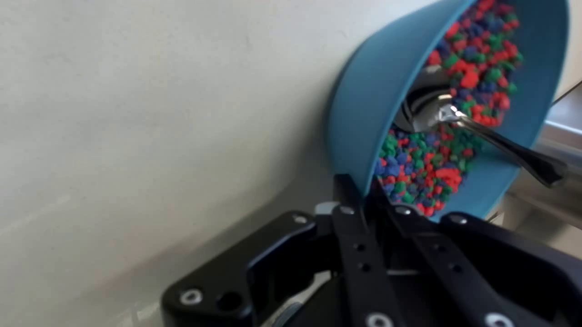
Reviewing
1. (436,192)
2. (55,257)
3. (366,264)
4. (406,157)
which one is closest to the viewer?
(366,264)

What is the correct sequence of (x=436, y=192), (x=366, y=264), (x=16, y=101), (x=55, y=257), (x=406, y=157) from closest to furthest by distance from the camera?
(x=366, y=264)
(x=16, y=101)
(x=55, y=257)
(x=406, y=157)
(x=436, y=192)

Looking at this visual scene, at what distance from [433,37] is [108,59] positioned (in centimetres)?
12.1

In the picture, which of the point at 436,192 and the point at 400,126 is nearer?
the point at 400,126

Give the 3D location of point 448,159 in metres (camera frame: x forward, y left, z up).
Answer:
(0.239, -0.111, 0.004)

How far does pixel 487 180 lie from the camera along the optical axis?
0.246 meters

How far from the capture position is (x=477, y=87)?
0.217 m

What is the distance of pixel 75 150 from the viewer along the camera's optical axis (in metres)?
0.129

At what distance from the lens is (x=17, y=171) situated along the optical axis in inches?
4.78

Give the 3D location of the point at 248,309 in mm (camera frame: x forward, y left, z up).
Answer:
(87, 12, -38)

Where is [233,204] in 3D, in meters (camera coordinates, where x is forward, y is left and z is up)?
(0.187, 0.033, -0.022)

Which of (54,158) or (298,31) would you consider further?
(298,31)

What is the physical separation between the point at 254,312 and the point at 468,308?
0.056m

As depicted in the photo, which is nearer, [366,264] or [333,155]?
[366,264]

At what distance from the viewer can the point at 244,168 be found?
181mm

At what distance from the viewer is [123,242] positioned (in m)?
0.158

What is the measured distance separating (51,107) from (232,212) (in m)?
0.099

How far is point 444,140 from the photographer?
0.740ft

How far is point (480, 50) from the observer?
7.75 inches

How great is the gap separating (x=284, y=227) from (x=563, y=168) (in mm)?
199

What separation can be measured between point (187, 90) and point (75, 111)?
42mm

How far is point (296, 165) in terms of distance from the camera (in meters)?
0.203

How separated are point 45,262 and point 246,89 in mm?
115
